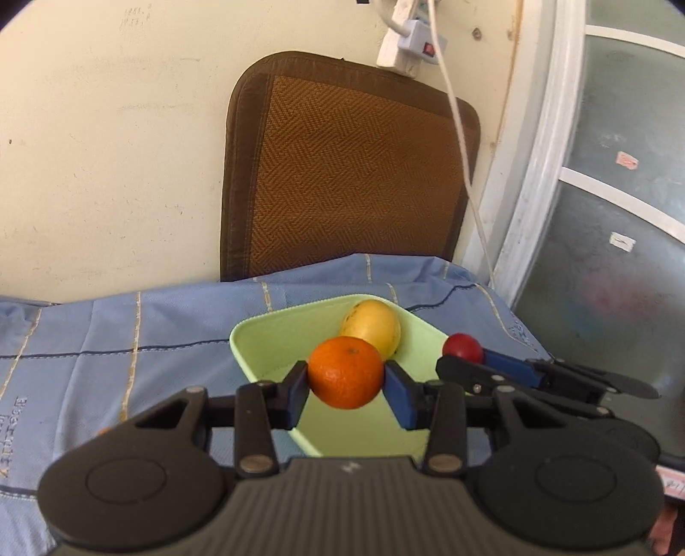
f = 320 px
Depth comparison of the yellow mango seen at (377, 327) and pixel (497, 311): the farther is pixel (497, 311).
Depth comparison of pixel (469, 241) and pixel (124, 399): the farther is pixel (469, 241).
Depth comparison of pixel (209, 227) and the pale green tray seen at (256, 342): the farther is pixel (209, 227).
Depth comparison of the blue checked cloth seen at (128, 342) and pixel (355, 123): the farther is pixel (355, 123).
